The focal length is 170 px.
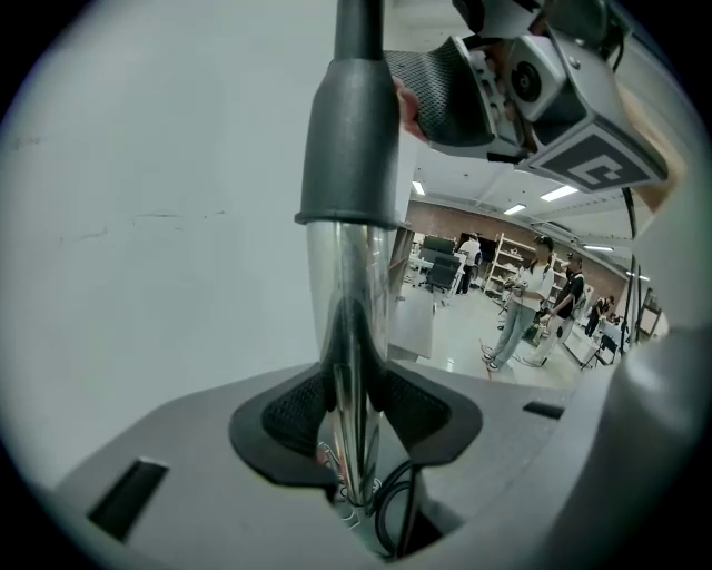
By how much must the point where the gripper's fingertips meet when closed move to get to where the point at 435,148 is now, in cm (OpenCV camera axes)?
(5.4, -16.0, -0.6)

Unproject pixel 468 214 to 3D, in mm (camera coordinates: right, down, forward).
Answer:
(3871, -2427, 4931)

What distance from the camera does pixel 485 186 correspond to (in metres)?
3.34

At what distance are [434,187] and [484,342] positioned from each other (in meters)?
4.80

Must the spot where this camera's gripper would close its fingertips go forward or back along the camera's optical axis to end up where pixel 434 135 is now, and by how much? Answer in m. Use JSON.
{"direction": "back", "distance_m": 0.019}

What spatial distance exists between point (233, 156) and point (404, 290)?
1.59 metres

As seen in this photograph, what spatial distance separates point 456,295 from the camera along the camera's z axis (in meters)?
4.21

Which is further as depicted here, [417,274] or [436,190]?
[436,190]

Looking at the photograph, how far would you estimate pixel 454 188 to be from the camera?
4.35 m

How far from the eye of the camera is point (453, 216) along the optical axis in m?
5.08

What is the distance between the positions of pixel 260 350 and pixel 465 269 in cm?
469.3

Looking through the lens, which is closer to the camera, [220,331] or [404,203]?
[220,331]

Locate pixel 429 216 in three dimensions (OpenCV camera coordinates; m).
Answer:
(2.522, -2.345, 5.293)

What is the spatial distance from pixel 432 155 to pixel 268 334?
405.3cm

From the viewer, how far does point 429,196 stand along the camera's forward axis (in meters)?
5.11

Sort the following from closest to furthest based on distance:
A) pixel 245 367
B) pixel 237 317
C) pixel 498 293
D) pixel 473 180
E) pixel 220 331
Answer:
1. pixel 220 331
2. pixel 237 317
3. pixel 245 367
4. pixel 473 180
5. pixel 498 293

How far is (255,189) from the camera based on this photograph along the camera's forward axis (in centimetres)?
31.7

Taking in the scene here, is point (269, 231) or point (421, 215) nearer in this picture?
point (269, 231)

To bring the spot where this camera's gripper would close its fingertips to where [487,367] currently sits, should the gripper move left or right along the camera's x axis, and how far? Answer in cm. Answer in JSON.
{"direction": "right", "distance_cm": 195.9}

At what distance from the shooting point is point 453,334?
2.64 metres

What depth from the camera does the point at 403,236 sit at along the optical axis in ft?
3.34

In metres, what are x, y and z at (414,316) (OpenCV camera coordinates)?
(0.411, 0.230, 1.150)

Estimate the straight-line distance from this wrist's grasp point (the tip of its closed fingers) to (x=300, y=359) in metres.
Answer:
0.67

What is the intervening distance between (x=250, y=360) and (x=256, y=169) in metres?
0.51

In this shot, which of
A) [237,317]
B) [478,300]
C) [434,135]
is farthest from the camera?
[478,300]

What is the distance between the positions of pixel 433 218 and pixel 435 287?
2.80 m

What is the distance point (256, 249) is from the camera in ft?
1.22
